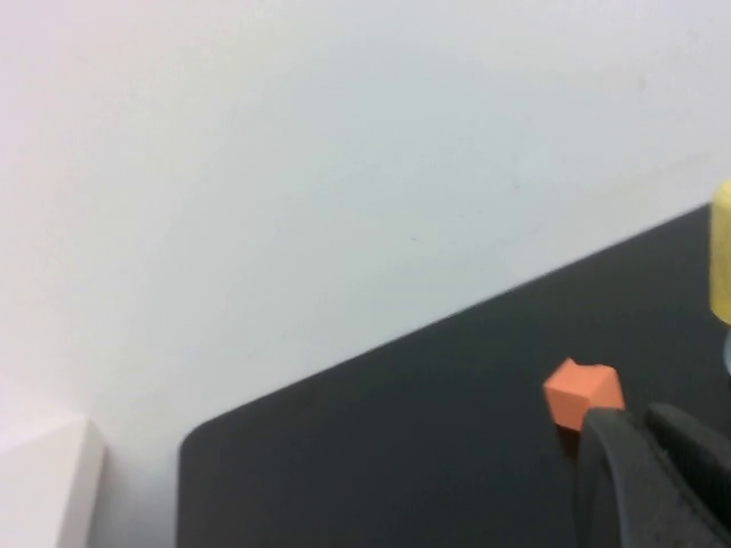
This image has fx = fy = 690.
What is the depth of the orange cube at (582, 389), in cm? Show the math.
Real size ≈ 5.8 cm
Endpoints: (549, 407), (616, 372)
Apparent size = √((616 - 549)² + (407 - 372)²) = 76 px
Depth = focal length × real size / apparent size = 690 × 5.8 / 76 = 52.7 cm
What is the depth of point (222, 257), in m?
0.712
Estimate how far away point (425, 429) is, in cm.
61.4
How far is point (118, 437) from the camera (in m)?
0.764
